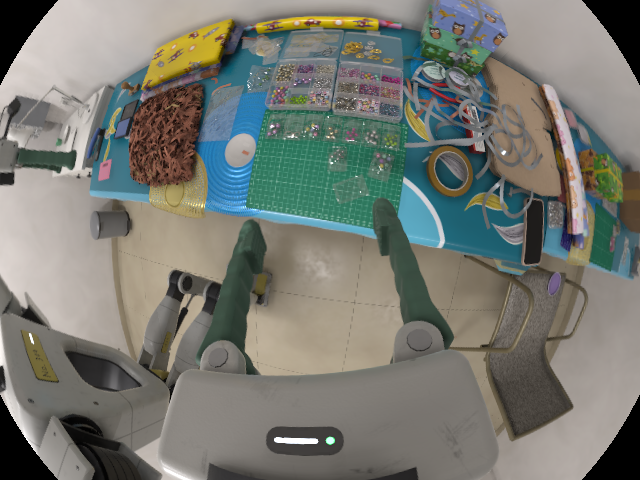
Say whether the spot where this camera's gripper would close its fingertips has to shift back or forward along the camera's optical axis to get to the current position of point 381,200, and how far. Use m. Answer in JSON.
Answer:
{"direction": "back", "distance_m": 0.020}

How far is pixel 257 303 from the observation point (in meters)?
1.16

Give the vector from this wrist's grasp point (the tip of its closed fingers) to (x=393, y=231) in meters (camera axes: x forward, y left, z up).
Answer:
(-0.045, -0.049, -0.006)

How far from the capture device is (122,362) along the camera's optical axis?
0.39 m

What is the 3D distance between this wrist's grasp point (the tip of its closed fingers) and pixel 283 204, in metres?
0.25

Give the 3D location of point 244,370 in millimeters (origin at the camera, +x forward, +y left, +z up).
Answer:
(69, 30, -51)

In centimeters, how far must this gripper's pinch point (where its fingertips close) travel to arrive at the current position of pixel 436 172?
31.6

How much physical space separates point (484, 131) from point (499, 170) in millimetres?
87

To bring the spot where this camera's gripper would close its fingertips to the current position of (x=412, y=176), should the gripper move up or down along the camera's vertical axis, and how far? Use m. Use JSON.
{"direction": "up", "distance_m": 0.109}

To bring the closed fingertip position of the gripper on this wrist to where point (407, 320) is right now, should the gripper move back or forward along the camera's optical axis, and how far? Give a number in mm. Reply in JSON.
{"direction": "back", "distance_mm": 94}

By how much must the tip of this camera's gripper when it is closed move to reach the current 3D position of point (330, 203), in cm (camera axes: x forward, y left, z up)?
(21.7, -2.2, 5.6)

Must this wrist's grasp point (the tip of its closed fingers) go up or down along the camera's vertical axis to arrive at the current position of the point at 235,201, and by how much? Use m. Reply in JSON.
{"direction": "up", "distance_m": 0.070}

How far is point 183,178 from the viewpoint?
16.82 inches

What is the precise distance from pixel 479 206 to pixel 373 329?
1.02 m

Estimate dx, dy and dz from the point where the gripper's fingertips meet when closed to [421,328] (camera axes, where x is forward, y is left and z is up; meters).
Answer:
(-0.109, -0.039, -0.043)

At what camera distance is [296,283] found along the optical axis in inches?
47.84

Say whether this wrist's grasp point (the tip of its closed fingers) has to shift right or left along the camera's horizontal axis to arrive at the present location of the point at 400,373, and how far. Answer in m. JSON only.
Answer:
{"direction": "right", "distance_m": 0.024}

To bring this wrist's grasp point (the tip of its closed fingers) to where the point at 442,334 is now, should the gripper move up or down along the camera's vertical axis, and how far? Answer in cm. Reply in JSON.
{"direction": "down", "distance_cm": 4.7}

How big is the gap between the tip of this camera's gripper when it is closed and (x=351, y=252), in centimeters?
99.2

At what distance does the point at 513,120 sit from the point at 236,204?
65.8 centimetres
